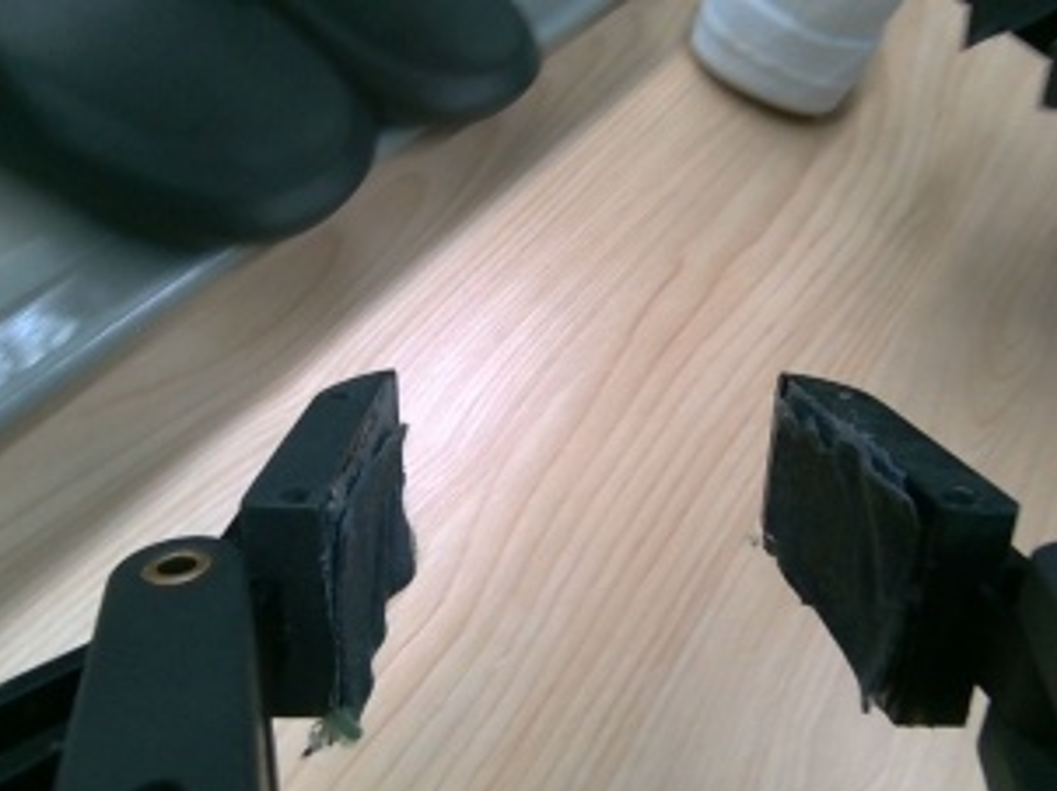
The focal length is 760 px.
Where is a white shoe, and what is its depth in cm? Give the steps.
Position in the image: (785, 47)
Edges: (698, 57), (869, 57)
Span in pixels = 869 - 698 = 171 px
Actual span ≈ 7.4 cm
Depth = focal length · actual span / span in pixels = 760 · 7.4 / 171 = 32.9 cm
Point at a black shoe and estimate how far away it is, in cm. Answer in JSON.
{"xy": [187, 117], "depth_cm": 21.7}
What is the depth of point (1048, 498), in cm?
28.6
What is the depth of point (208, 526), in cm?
20.1
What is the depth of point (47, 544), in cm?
18.9
